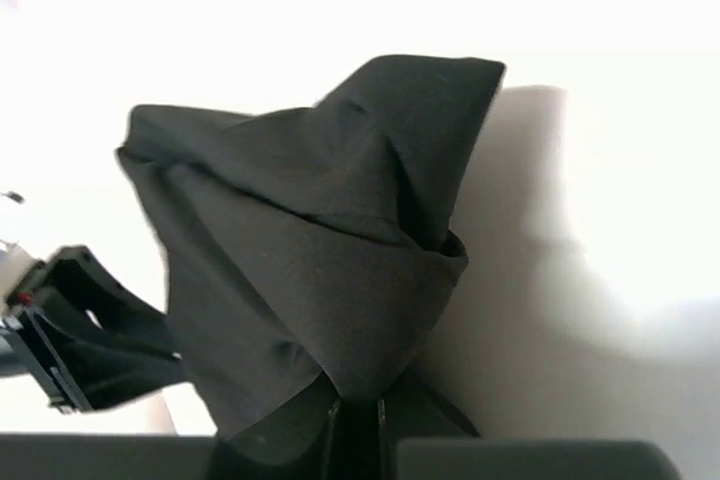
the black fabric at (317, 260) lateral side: left
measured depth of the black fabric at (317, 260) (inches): 4.5
